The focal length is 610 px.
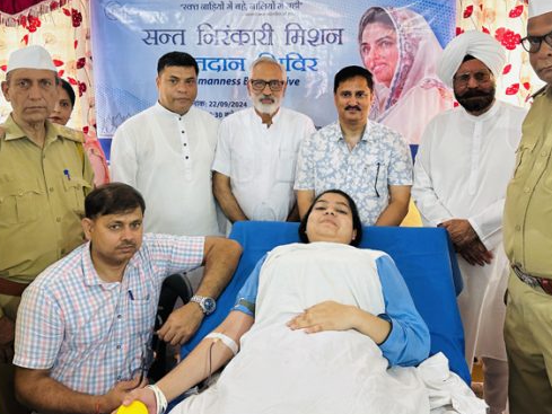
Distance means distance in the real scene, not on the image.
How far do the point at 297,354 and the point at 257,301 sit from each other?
1.35 feet

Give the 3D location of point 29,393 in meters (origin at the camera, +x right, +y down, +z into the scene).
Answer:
(-0.88, 0.66, 2.22)

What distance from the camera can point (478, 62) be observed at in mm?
3062

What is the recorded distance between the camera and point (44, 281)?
7.38ft

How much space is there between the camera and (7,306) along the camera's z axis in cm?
269

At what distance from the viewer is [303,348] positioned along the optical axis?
205 centimetres

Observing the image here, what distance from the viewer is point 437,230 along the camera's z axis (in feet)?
9.35

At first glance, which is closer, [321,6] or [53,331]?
[53,331]

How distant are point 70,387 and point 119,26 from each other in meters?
2.78

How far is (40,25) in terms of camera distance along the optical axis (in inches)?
175

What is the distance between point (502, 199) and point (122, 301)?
6.30 feet

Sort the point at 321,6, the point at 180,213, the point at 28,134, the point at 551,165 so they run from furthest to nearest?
the point at 321,6
the point at 180,213
the point at 28,134
the point at 551,165

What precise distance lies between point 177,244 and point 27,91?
956mm

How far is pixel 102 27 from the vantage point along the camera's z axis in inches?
169

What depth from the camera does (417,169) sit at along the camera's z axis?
3281mm

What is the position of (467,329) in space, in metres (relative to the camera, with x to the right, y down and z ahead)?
(1.03, 0.66, 3.25)

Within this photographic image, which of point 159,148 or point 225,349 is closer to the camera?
point 225,349

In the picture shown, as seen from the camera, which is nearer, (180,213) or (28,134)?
(28,134)

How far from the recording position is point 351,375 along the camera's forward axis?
1.95m

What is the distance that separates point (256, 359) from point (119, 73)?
2881 millimetres

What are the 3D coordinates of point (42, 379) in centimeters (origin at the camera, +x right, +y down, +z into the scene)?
(-84, 62, 223)

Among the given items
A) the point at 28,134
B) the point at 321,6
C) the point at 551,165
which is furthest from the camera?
the point at 321,6

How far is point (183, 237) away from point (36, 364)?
30.1 inches
